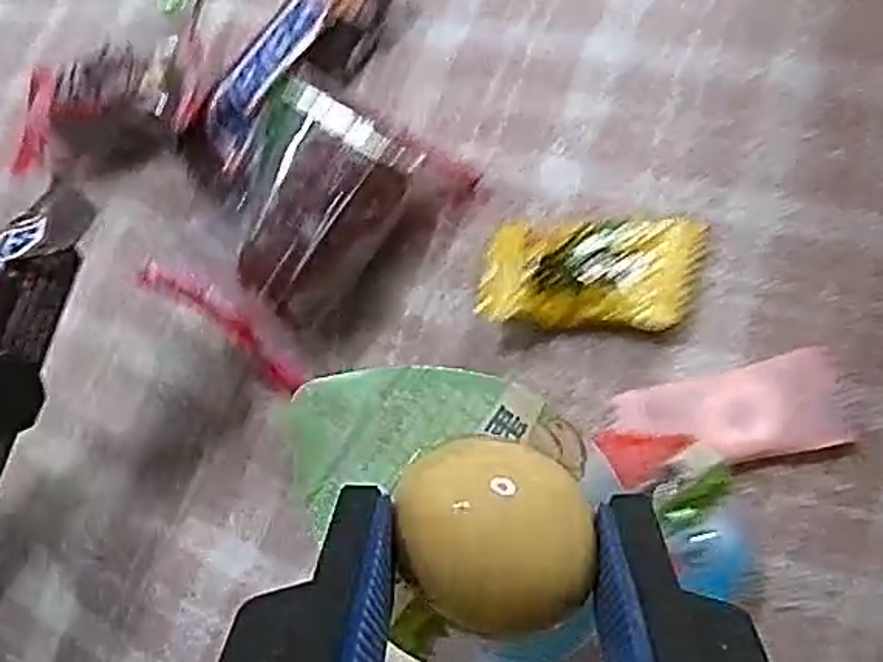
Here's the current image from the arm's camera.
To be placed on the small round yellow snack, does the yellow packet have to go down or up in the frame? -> Down.
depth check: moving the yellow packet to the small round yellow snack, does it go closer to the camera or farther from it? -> Closer.
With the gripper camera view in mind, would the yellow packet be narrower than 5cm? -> Yes.
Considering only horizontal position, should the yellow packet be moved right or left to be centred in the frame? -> Left.
